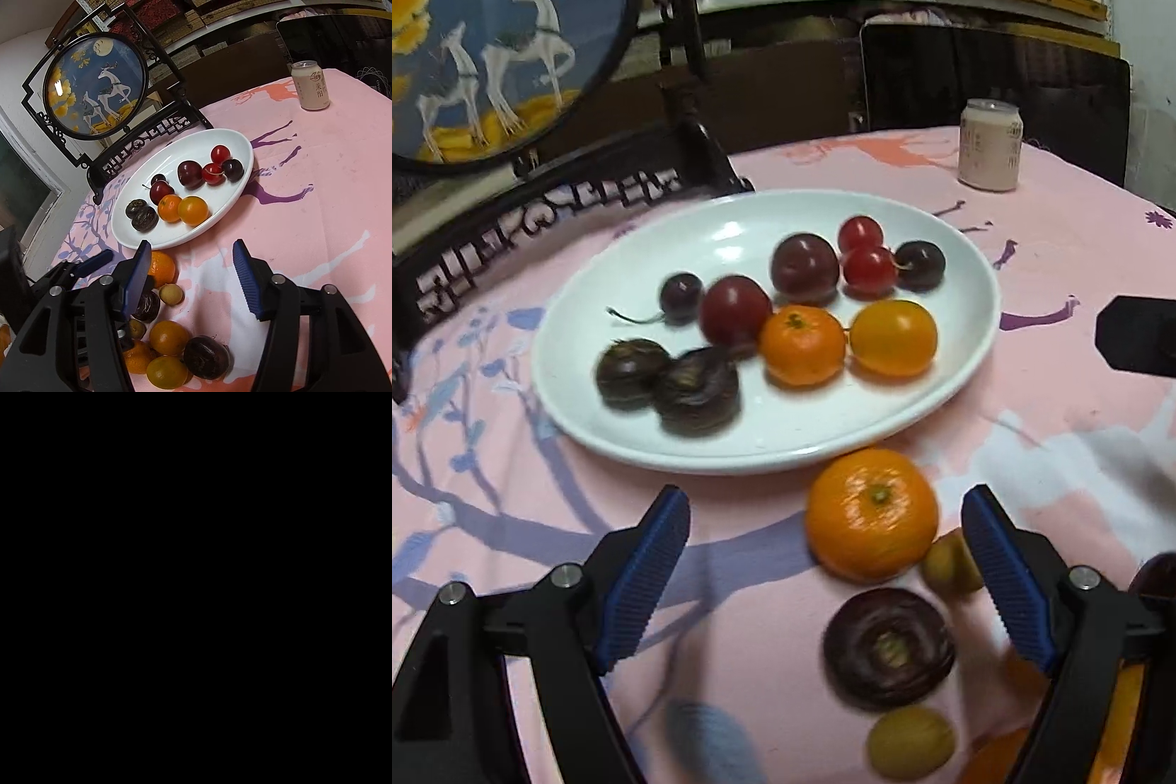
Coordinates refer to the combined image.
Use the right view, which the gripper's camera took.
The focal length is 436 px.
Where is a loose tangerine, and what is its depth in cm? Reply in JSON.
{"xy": [871, 523], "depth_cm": 12.6}
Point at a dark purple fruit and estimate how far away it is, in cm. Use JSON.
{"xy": [888, 648], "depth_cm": 10.9}
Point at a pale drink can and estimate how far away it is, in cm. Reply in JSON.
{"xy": [990, 145], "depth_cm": 35.6}
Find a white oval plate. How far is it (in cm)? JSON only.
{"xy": [597, 414], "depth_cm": 18.5}
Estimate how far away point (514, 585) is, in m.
0.135
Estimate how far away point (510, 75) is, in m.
0.232
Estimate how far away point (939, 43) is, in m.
0.837
